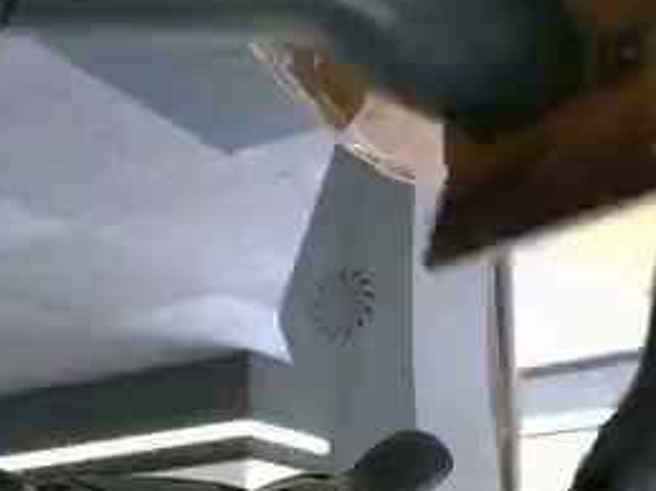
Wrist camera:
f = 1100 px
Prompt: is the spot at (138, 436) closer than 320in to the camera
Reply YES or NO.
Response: YES

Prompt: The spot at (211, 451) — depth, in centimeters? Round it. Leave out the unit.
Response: 346

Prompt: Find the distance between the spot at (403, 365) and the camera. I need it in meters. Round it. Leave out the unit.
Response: 1.33

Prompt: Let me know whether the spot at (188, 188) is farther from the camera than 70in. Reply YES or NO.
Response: YES

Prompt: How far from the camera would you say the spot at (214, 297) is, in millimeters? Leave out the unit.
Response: 2999

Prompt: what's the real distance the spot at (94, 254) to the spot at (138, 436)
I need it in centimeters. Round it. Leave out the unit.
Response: 105

